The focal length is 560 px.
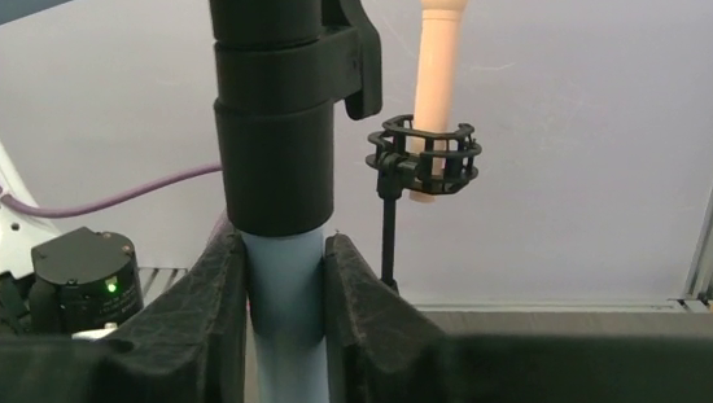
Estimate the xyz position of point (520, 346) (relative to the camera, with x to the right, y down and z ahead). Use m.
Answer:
(0.010, 0.009, 0.036)

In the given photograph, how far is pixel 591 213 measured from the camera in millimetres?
777

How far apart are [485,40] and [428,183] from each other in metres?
0.256

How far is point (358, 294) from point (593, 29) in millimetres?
666

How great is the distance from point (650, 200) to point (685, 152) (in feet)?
0.240

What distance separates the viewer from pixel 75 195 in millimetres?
763

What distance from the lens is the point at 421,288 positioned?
2.729 ft

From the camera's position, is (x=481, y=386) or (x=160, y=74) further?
(x=160, y=74)

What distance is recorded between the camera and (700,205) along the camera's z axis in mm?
772

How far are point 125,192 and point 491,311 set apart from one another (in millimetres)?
492

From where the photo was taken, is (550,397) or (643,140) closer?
(550,397)

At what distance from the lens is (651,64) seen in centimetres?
68.6

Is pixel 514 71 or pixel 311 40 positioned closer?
pixel 311 40

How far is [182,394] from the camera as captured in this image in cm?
6.1

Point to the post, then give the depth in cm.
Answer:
(287, 376), 13.2 cm

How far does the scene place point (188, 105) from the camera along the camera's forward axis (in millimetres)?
705

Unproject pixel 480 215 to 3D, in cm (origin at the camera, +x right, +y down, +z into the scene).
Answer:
(16.5, 1.9, 78.0)

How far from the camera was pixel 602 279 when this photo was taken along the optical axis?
2.707 feet
